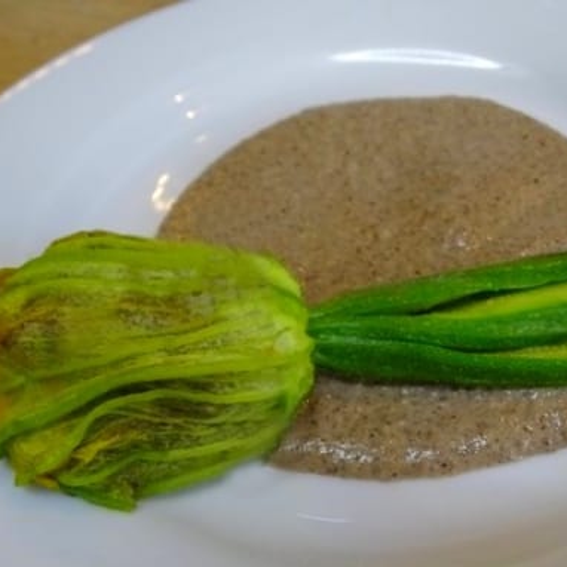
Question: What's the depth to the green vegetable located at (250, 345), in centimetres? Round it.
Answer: 30 centimetres

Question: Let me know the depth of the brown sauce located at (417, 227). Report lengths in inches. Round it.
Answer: 14 inches

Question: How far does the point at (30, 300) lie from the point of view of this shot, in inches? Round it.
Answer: 12 inches

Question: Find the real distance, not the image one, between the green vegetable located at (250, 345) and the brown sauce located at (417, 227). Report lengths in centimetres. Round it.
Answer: 6 centimetres

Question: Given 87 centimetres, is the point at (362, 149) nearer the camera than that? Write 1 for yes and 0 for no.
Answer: 1

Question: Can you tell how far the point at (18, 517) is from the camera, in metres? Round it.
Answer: 0.30 metres

